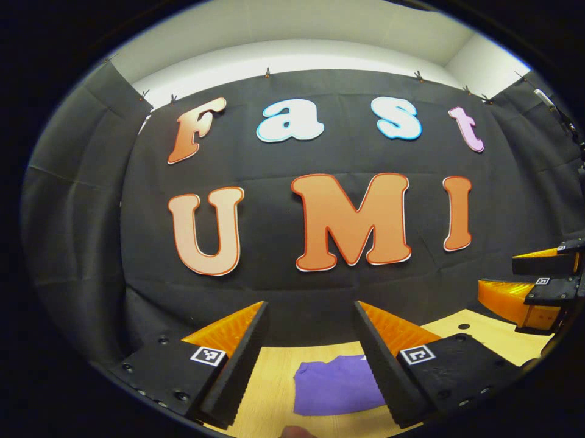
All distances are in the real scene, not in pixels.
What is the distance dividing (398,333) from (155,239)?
58.5 centimetres

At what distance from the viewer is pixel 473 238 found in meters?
0.331

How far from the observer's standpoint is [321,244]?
383 millimetres

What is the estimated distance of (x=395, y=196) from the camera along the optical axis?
0.369 m

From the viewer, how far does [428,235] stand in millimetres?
367

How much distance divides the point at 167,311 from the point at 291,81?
839 mm

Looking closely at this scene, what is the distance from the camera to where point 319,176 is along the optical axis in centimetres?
39.1

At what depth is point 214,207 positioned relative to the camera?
425 millimetres

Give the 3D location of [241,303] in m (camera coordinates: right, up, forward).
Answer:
(-0.125, -0.224, 0.412)

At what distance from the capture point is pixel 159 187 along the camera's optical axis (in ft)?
1.492

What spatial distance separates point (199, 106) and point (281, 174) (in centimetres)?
37.2

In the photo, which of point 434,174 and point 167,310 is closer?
point 434,174

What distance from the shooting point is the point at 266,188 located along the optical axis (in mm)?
413

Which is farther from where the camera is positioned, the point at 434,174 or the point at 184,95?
the point at 184,95

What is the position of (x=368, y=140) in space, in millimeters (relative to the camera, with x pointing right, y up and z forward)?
(171, 206, 391)

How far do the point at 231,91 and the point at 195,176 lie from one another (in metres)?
0.304

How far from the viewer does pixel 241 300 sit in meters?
0.412

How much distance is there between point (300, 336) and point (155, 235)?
0.493m

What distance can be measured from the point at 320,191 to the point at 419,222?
0.238 meters

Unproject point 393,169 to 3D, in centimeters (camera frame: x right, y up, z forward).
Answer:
(22.3, 12.8, 38.0)
